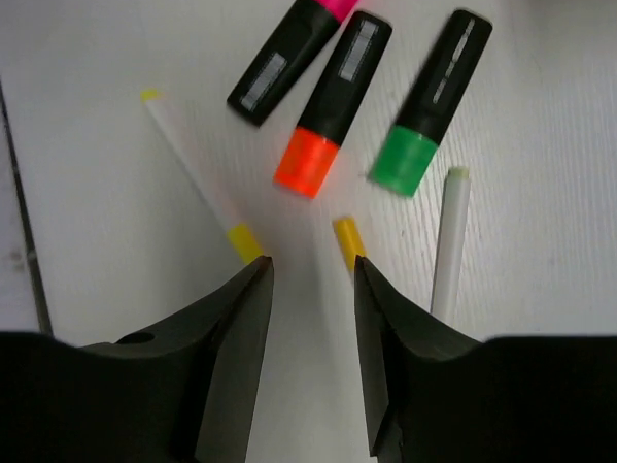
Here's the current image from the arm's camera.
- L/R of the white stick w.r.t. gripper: Right.
